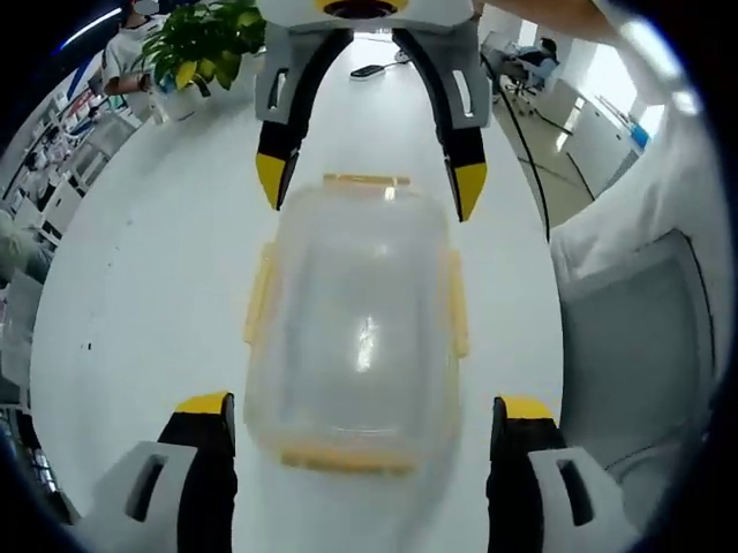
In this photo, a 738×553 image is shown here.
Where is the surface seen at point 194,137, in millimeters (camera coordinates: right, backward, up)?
(-366, -350, 311)

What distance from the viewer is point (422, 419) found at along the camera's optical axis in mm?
162

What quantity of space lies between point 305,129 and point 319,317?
14.1 centimetres

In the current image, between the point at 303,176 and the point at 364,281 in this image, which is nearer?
the point at 364,281

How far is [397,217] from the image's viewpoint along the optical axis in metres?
0.237

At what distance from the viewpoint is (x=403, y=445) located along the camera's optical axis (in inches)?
6.08

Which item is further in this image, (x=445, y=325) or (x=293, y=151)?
(x=445, y=325)

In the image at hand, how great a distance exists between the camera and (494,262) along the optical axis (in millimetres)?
216

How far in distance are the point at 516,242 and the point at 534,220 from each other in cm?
5.7

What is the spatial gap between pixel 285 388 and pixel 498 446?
156mm

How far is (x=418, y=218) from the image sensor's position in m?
0.237

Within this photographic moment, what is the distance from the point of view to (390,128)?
31.0 centimetres

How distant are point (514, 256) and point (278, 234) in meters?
0.244

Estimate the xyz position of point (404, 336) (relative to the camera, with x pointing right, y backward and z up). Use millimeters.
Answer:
(30, -189, -42)

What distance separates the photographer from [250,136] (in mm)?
319

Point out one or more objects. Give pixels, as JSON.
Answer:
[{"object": "white table", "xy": [151, 287]}, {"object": "clear plastic container", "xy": [360, 335]}, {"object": "potted plant", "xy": [208, 40]}, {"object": "grey chair", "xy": [634, 347]}, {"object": "person", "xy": [120, 52]}]

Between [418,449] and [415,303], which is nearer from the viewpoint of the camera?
[418,449]

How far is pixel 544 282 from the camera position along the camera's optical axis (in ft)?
0.679
